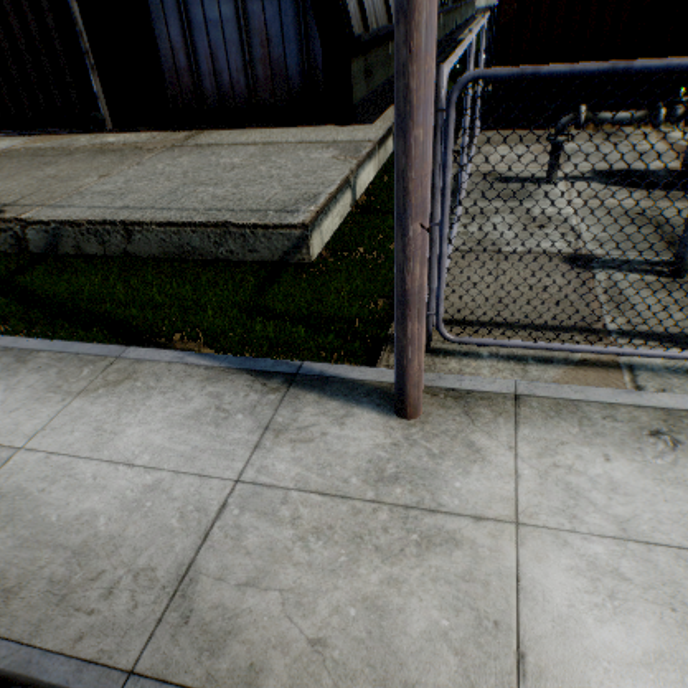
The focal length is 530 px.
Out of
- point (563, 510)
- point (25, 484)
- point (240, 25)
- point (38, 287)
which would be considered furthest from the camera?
point (240, 25)

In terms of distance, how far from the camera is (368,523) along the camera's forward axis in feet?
10.4

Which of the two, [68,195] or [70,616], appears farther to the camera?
[68,195]

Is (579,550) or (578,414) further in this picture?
(578,414)

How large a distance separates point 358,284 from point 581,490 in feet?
12.0

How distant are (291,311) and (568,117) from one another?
5561mm

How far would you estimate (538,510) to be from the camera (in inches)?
126

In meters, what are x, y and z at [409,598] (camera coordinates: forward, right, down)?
(2.73, 0.35, 1.38)

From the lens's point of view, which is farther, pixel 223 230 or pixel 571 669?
pixel 223 230

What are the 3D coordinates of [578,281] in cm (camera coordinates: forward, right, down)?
(587, 252, -64)

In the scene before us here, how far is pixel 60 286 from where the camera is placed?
6811mm

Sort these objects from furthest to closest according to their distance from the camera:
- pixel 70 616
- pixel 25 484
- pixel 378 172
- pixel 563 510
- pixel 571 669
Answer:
pixel 378 172
pixel 25 484
pixel 563 510
pixel 70 616
pixel 571 669

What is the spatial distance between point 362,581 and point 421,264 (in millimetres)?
1938

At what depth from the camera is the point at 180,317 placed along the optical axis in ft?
19.2

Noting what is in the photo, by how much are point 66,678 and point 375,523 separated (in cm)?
183

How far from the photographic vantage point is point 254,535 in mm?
3147

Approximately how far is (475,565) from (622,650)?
78 centimetres

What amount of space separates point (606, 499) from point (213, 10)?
477 inches

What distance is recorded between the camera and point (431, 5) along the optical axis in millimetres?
2737

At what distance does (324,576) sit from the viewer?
113 inches

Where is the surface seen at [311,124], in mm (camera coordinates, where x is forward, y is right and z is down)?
(11861, -732, -4624)

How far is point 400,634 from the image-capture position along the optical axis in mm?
2559

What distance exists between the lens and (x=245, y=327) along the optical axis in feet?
18.1
